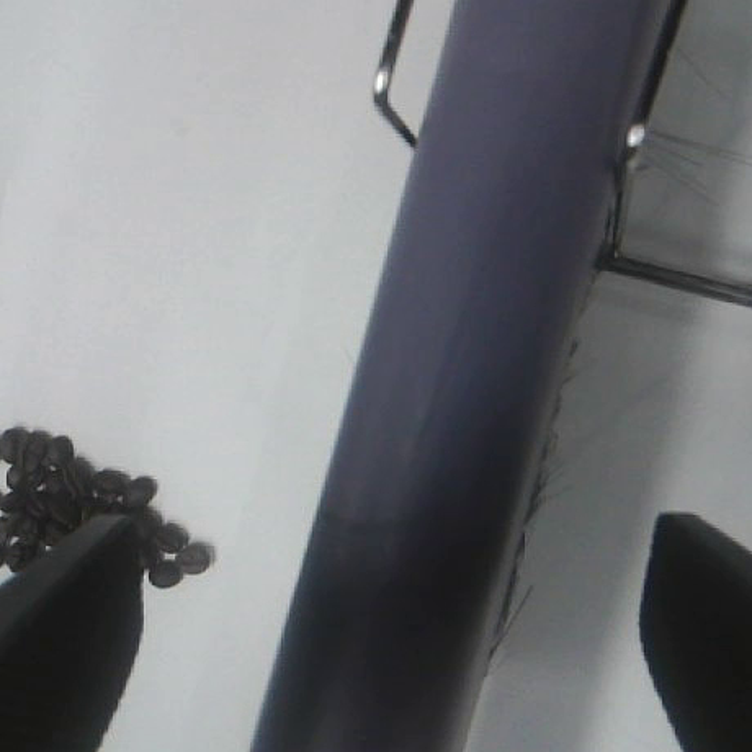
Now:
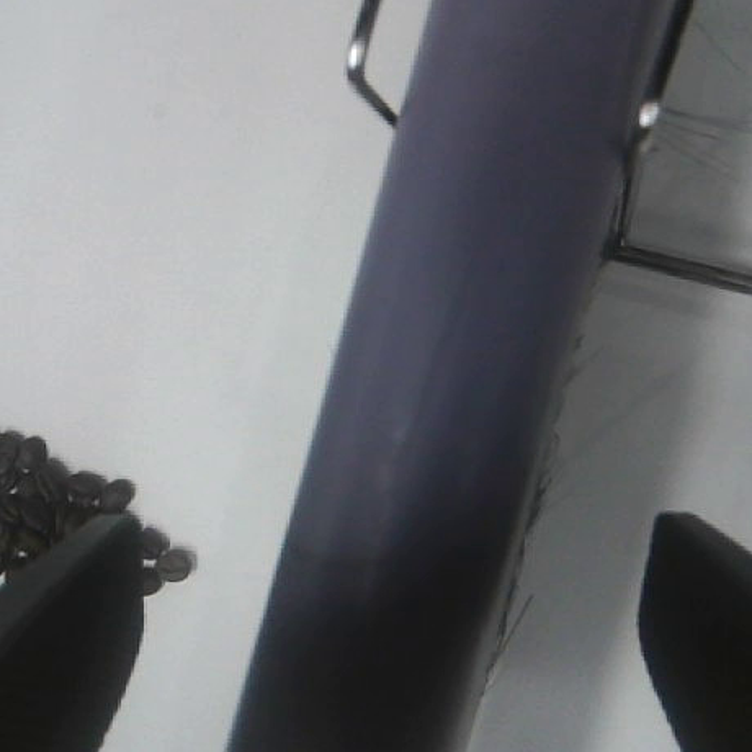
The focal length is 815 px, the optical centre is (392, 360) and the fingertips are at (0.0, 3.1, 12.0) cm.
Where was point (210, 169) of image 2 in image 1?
[231, 180]
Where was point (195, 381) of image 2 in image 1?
[215, 383]
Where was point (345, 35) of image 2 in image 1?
[372, 63]
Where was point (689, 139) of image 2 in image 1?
[675, 161]
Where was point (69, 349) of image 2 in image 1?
[95, 351]
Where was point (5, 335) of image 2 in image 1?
[35, 339]
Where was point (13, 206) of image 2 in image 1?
[44, 215]
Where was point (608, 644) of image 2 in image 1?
[605, 640]
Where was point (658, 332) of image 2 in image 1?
[648, 338]
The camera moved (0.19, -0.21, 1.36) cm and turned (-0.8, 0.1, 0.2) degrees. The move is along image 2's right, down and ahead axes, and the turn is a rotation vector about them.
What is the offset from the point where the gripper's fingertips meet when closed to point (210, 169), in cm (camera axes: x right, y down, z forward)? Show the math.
Match in image 1: (231, 180)
Lens distortion: small
With the camera's turn undone = (231, 180) rotated by (0.8, -0.1, -0.2) degrees = (228, 169)
Shift in x = 228 − 210 = 18 px
Pixels from centre = 228 − 392 = -164 px
Depth = (focal length × move right − pixels from centre × move ahead) / shift = (815 × 0.19 − (-164) × 1.36) / 18 = (154.85 − (-223.04)) / 18 = 377.89 / 18 = 21.0 cm
Right of the camera = (x − centre x) × depth / focal length = (210 − 392) × 21.0 / 815 = -4.7 cm
Down from the camera = (y − centre y) × depth / focal length = (169 − 360) × 21.0 / 815 = -4.9 cm
Offset = (right, down, depth) − fingertips = (-4.7, -4.9, 21.0) − (0.0, 3.1, 12.0) = (-4.7, -8.0, 9.0) cm
Between the fingers? no
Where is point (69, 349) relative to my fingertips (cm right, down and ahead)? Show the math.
Match in image 1: (95, 351)
Lens distortion: small
With the camera's turn undone = (95, 351) rotated by (0.8, -0.1, -0.2) degrees = (93, 341)
Shift in x = 93 − 69 = 24 px
Pixels from centre = 93 − 392 = -299 px
Depth = (focal length × move right − pixels from centre × move ahead) / shift = (815 × 0.19 − (-299) × 1.36) / 24 = (154.85 − (-406.64)) / 24 = 561.49 / 24 = 23.4 cm
Right of the camera = (x − centre x) × depth / focal length = (69 − 392) × 23.4 / 815 = -9.3 cm
Down from the camera = (y − centre y) × depth / focal length = (349 − 360) × 23.4 / 815 = -0.3 cm
Offset = (right, down, depth) − fingertips = (-9.3, -0.3, 23.4) − (0.0, 3.1, 12.0) = (-9.3, -3.4, 11.4) cm
Between the fingers? no
